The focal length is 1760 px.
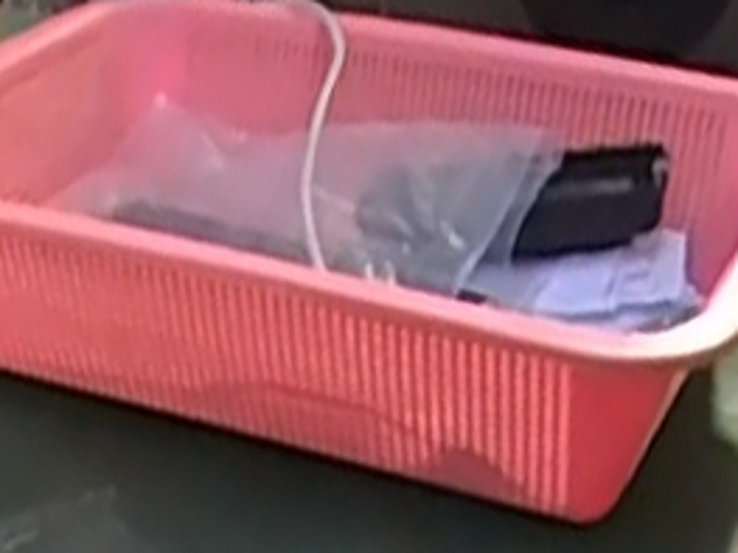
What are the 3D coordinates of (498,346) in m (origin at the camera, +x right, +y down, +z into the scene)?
(0.035, 0.019, 0.479)

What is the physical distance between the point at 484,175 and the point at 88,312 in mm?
147

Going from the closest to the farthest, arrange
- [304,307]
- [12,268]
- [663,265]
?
[304,307] → [12,268] → [663,265]

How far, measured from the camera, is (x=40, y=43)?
2.156 feet

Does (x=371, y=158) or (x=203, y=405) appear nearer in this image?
(x=203, y=405)

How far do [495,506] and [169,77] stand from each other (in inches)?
9.65

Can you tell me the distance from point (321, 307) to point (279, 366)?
3.8 centimetres

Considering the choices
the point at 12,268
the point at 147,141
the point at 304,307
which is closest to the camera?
the point at 304,307

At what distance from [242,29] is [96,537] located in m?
0.237

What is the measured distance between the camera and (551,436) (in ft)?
1.636

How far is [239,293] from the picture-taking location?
20.06 inches

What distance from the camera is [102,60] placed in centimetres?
69.0

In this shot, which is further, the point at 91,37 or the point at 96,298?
the point at 91,37

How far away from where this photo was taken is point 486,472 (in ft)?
1.719

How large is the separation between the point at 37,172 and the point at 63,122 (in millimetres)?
30

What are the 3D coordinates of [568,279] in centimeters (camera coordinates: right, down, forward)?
(6.7, 0.1, 60.3)

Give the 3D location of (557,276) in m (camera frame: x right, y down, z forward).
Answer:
(0.063, 0.000, 0.605)

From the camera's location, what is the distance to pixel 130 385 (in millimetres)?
569

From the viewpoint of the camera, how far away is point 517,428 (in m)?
0.502

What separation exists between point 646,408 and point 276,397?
11.7 centimetres

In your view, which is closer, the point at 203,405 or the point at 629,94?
the point at 203,405

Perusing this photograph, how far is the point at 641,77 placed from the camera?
25.28 inches

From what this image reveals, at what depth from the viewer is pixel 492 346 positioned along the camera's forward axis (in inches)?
18.89
